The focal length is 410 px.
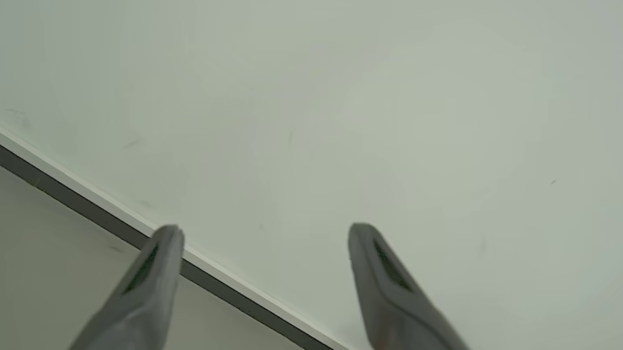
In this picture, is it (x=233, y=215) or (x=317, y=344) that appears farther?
(x=317, y=344)

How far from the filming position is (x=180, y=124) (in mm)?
674

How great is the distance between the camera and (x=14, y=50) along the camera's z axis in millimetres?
597

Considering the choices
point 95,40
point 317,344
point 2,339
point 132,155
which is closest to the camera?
point 2,339

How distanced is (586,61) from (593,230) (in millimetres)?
326

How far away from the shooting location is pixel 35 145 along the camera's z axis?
666mm

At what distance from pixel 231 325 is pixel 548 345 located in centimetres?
71.3

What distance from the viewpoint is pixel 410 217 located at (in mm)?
783

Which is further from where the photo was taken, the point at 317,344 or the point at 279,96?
the point at 317,344

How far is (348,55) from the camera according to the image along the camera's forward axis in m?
0.648

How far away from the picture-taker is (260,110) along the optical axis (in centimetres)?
67.4

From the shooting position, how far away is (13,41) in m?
0.591

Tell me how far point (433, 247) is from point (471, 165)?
0.580 feet

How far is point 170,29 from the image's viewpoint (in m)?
0.607

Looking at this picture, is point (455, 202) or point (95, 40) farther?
point (455, 202)

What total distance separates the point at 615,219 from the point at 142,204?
874 millimetres

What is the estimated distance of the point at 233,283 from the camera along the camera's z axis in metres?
0.816

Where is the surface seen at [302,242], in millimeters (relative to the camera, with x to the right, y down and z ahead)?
(-17, 133, 794)

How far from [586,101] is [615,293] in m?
0.448

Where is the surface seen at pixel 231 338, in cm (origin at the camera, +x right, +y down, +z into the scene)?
(-15.7, 32.9, 78.7)

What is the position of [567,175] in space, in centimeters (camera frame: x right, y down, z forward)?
(43.8, 0.3, 76.1)

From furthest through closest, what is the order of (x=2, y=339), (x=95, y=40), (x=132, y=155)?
(x=132, y=155), (x=95, y=40), (x=2, y=339)

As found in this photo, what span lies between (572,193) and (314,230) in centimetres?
46.0
